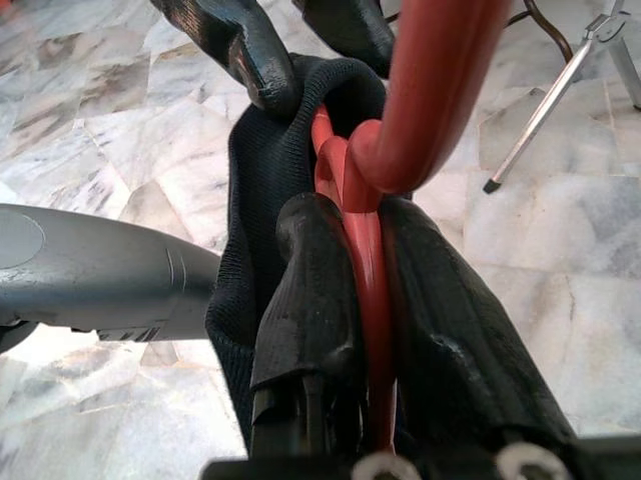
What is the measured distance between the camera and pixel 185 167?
4.189ft

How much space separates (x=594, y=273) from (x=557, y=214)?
0.15 metres

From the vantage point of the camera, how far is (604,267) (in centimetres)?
82.5

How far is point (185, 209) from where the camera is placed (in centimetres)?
117.6

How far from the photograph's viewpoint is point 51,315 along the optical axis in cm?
27.0

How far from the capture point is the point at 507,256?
88.2 centimetres

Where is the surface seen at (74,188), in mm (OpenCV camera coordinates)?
(-841, -161, 1351)

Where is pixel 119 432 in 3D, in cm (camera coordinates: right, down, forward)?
(-44.1, 42.5, 86.4)

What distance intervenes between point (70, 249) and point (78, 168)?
134.5 cm

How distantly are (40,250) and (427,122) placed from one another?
0.28 metres

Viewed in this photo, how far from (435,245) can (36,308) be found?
284mm

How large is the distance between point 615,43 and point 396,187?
1009 millimetres

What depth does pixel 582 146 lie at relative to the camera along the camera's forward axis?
0.99m

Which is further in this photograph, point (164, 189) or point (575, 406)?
point (164, 189)

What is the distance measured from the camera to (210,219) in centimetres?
113.2

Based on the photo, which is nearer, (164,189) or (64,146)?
(164,189)

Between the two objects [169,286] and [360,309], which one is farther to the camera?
[169,286]

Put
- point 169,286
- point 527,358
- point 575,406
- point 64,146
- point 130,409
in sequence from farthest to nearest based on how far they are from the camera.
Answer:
1. point 64,146
2. point 130,409
3. point 575,406
4. point 169,286
5. point 527,358

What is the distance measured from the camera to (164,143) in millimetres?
1366

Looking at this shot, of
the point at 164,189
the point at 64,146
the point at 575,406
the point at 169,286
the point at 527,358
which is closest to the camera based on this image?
the point at 527,358

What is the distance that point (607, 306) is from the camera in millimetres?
784

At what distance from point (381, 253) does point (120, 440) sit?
99.7cm

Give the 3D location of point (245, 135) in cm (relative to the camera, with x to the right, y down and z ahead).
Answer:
(-2.4, -3.1, 12.5)
